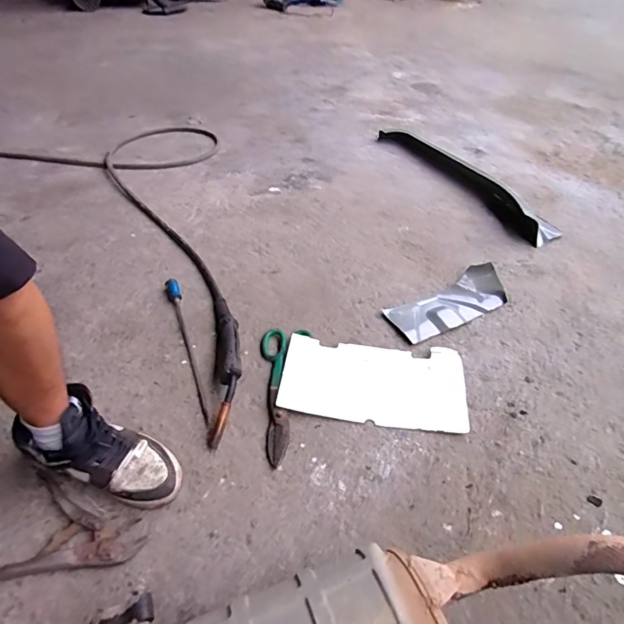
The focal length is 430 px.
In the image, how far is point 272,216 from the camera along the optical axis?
125.9 centimetres

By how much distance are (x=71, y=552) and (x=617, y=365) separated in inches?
40.24

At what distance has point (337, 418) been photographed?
77.6cm

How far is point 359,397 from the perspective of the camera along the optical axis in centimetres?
80.8

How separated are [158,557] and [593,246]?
127.0 centimetres

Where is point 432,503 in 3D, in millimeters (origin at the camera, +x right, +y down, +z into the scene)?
(189, 299, 674)

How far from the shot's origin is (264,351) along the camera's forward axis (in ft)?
2.890

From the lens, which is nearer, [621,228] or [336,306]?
[336,306]

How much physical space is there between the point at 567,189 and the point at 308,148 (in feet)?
2.969

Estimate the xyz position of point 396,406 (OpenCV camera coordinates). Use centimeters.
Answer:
(15.6, 17.4, 79.5)

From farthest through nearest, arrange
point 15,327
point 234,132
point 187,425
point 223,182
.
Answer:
1. point 234,132
2. point 223,182
3. point 187,425
4. point 15,327

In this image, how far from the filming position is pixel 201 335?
3.006 ft

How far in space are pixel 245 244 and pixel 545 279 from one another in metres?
0.776

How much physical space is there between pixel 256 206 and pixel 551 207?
920 mm

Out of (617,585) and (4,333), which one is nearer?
(4,333)

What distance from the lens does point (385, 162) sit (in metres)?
1.550

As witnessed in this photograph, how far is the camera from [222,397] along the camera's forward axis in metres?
0.804

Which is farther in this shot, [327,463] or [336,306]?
[336,306]

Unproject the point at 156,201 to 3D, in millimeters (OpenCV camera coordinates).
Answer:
(-470, -331, 1297)

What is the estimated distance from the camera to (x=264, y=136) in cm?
171.5

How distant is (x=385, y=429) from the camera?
76.3cm

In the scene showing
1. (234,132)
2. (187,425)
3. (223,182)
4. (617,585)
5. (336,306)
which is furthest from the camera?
(234,132)

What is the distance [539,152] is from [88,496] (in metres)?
1.792
